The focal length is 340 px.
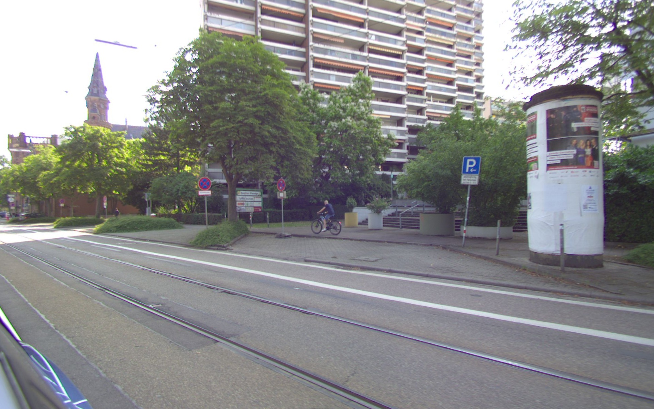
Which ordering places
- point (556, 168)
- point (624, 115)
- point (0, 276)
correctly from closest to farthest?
point (624, 115)
point (0, 276)
point (556, 168)

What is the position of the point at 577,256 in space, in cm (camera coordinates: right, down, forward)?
(702, 142, 932)

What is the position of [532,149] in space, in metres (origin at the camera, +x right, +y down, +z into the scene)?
(7.81, -1.93, 12.62)

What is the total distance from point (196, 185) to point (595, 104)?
29.2 m

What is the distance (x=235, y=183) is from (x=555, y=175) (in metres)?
30.3

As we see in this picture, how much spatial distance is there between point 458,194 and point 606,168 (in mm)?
7348

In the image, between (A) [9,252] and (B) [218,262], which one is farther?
(A) [9,252]

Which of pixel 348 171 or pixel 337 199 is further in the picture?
pixel 337 199

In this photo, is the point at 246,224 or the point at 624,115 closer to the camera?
the point at 624,115

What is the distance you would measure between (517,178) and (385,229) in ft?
35.6

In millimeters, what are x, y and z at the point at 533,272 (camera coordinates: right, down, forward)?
(4914, 1573, 7905)

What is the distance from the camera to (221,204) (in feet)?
108

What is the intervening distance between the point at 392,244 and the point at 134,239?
15206 millimetres

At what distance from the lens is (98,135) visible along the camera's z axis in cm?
3379

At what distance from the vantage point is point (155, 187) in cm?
3986

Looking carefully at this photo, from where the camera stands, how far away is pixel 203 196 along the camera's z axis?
3049cm

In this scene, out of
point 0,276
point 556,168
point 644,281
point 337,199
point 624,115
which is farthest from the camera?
point 337,199

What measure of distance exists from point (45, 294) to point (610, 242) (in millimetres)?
11654

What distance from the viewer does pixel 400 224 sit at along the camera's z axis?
63.6ft

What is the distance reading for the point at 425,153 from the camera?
48.3 meters

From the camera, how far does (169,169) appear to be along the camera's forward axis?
122 feet

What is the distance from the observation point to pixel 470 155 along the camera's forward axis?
14.0 metres

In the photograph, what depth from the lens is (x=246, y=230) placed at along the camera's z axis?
15.7m
